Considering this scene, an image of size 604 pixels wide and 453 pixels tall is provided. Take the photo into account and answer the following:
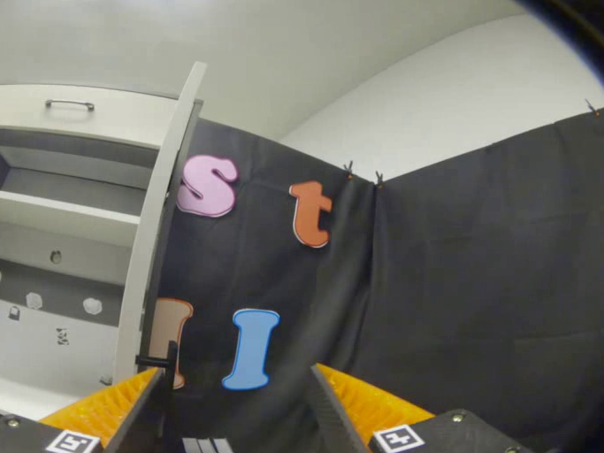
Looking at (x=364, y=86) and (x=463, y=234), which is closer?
(x=463, y=234)

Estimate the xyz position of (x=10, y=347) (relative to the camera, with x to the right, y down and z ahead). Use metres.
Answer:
(-0.729, 0.344, 0.371)

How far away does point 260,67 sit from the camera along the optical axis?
1570 mm

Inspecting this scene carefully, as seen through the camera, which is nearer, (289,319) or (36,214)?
(36,214)

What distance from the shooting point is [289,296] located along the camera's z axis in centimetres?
91.3

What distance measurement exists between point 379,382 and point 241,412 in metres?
0.477

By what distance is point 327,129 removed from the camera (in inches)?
70.91

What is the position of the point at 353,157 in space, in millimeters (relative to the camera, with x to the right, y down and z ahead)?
(292, -421, 1510)

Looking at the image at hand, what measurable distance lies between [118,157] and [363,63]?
163.5 cm

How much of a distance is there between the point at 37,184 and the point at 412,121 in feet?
4.979

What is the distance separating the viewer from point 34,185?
1.674 feet

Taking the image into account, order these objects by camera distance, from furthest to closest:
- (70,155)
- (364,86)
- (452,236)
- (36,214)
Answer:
1. (364,86)
2. (452,236)
3. (70,155)
4. (36,214)

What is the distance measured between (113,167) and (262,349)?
746 millimetres

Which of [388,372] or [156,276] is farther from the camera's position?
[388,372]

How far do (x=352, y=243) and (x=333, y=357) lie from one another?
478 millimetres

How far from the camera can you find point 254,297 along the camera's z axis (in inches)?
33.82

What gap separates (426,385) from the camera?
67.3 cm

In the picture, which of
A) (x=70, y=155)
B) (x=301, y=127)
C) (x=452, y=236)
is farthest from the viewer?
(x=301, y=127)

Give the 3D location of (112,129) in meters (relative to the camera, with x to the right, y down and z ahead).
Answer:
(-0.339, -0.222, 0.423)

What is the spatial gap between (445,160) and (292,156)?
59.9 cm

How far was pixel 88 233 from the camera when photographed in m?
0.517

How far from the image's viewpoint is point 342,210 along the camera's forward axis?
1111mm

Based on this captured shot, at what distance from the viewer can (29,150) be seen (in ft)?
1.330
